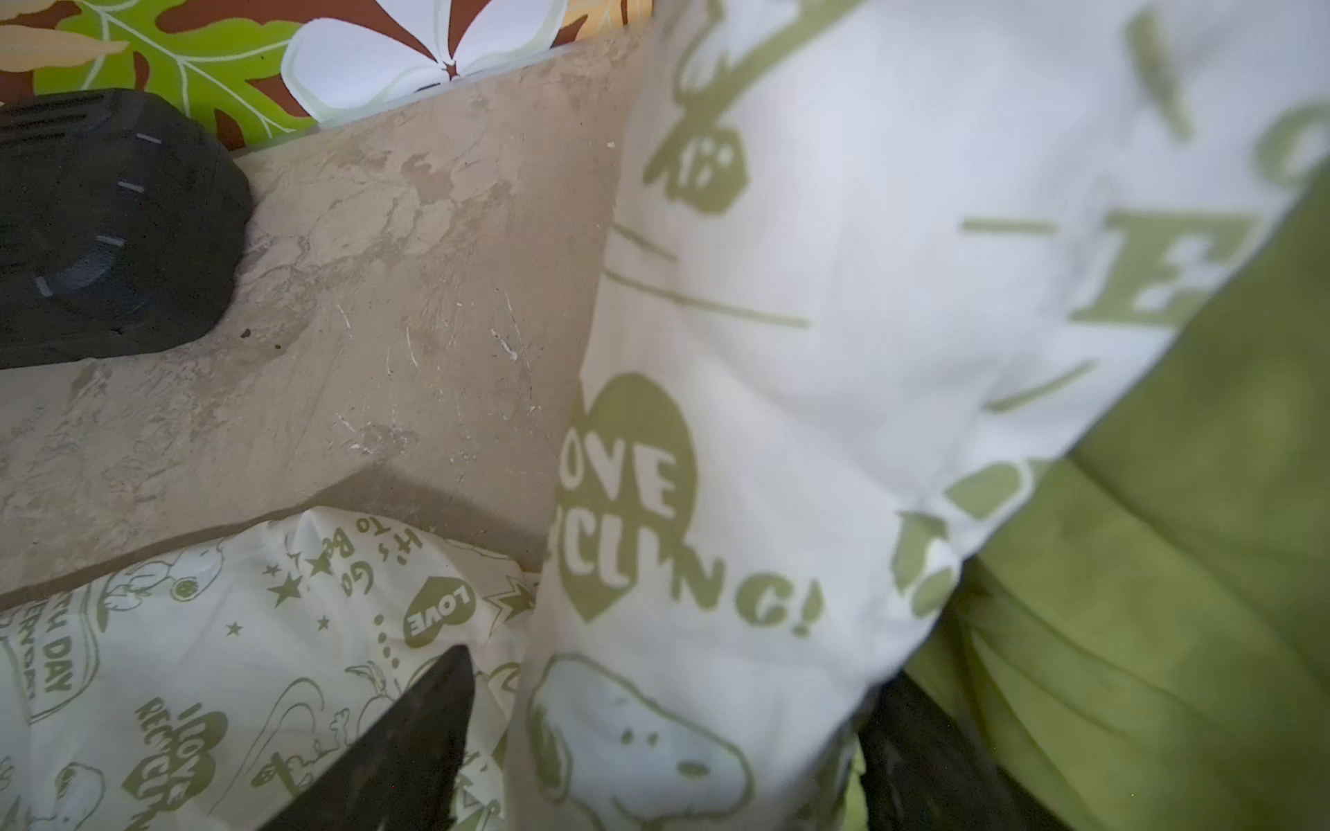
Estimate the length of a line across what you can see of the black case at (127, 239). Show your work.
True size ~ 14.3 cm
Edges: (127, 89), (127, 355)
Apparent size = 355 - 89 = 266 px
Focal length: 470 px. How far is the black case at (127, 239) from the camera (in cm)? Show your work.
Depth = focal length * true size / apparent size = 470 * 14.3 / 266 = 25.3 cm
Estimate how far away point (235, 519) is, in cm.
24.9
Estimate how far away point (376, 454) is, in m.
0.254
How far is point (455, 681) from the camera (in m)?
0.086
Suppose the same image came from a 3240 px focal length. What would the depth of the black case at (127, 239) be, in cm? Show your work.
Depth = focal length * true size / apparent size = 3240 * 14.3 / 266 = 174.2 cm
